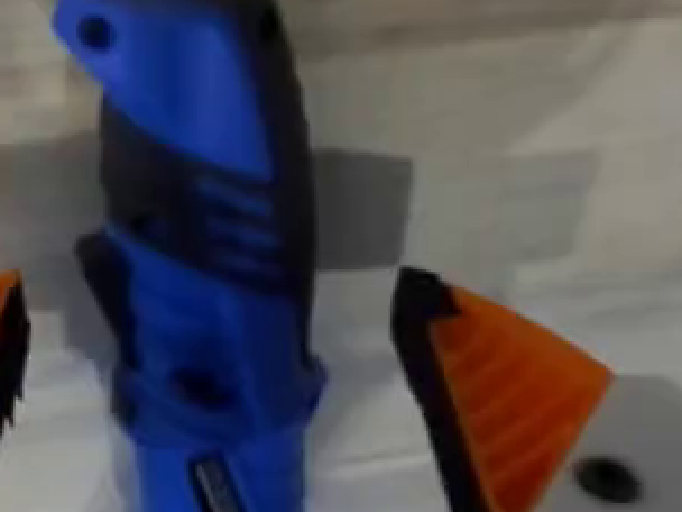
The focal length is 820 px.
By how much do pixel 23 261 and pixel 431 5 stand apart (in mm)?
118

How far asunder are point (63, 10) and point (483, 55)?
0.105m

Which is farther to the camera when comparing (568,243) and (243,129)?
(568,243)

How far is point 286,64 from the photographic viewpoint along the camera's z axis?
0.546 ft

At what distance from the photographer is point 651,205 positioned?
251mm

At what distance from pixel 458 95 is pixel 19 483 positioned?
0.171m

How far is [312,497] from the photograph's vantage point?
0.281 m

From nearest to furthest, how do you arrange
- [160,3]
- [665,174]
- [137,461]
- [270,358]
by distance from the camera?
[160,3], [270,358], [137,461], [665,174]

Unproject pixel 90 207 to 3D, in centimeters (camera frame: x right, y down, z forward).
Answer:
(-6.3, -1.2, 19.9)

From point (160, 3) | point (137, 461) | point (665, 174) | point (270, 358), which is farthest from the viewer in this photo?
point (665, 174)

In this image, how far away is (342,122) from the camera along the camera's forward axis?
207 mm

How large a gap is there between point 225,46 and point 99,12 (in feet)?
0.079

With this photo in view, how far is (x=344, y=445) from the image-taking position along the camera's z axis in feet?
0.888

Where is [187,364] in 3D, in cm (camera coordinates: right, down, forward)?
(-3.5, 2.5, 18.6)

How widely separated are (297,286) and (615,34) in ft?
0.336

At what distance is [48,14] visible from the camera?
0.172 metres

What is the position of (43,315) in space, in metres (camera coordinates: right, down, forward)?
(-0.080, 0.016, 0.212)

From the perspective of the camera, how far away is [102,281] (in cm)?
18.3

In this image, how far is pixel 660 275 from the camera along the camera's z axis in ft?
0.877

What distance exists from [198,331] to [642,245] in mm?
143

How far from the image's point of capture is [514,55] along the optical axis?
21.2 centimetres

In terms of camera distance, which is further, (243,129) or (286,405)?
(286,405)

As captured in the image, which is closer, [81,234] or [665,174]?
[81,234]
